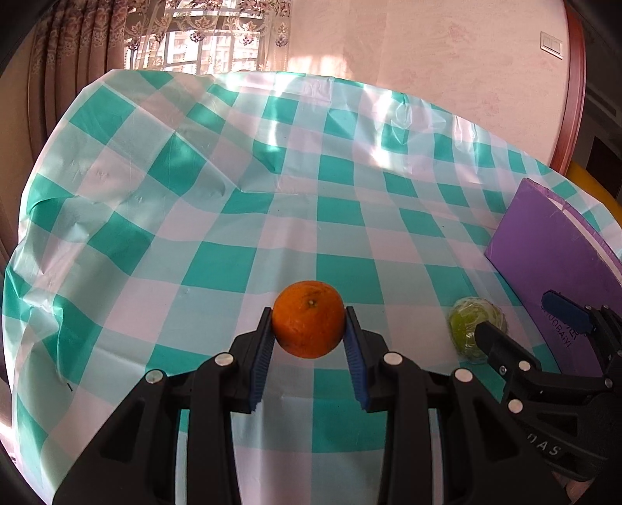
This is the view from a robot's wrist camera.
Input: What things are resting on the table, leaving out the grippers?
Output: An orange fruit, a green wrapped item and a purple container
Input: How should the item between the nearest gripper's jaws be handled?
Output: Grip it gently so it doesn't bruise
Input: How far apart are the orange at (x=308, y=319) and the point at (x=160, y=153) in real space, point to point? Use meters. Reply in plain English.
Output: Around 0.227 m, point to point.
Input: What's the camera's distance to the orange at (x=308, y=319)? Use meters. Reply in plain English.
Output: It's 0.099 m away.
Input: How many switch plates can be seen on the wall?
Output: One
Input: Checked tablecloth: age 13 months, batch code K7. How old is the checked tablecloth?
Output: 13 months
